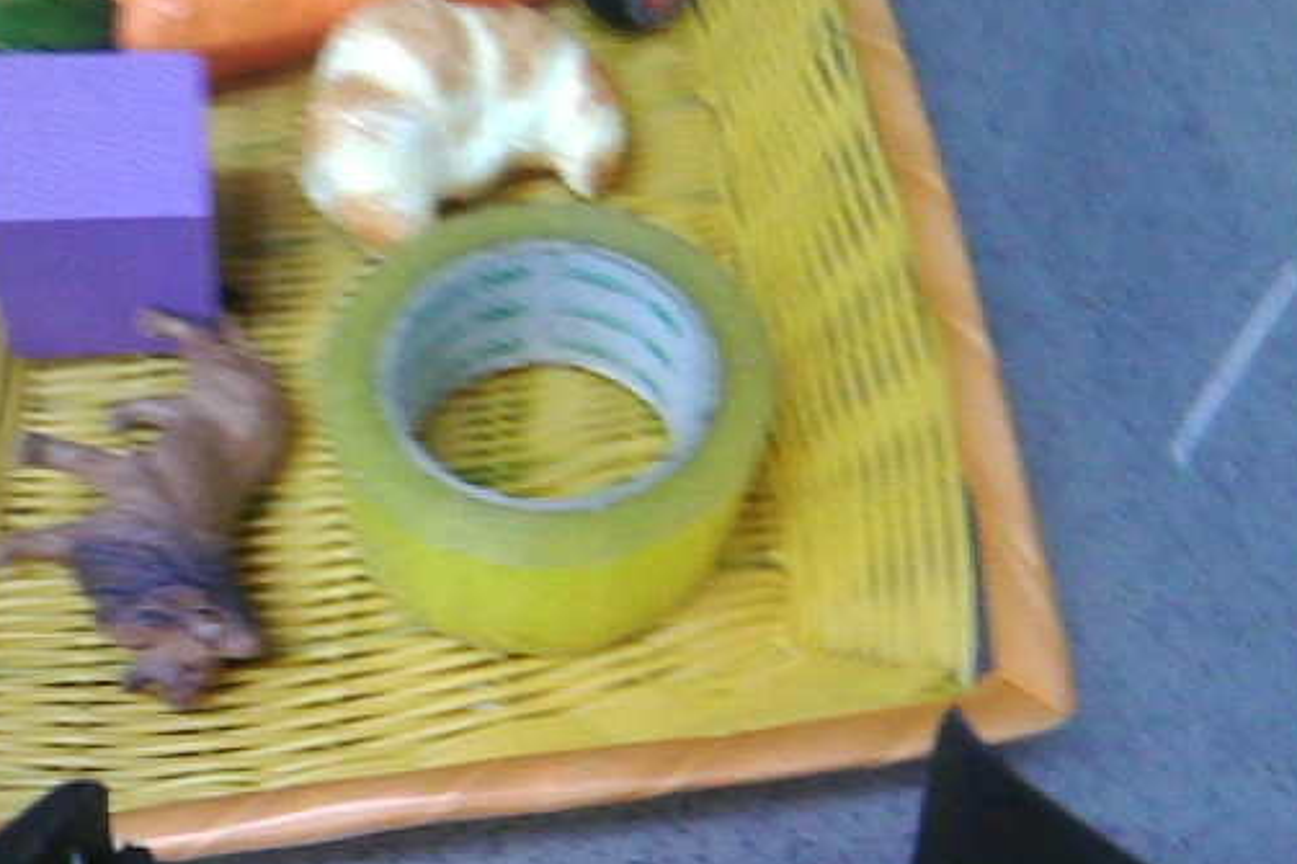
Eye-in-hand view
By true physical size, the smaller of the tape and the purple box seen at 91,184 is the purple box.
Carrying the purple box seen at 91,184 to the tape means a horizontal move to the right in the frame.
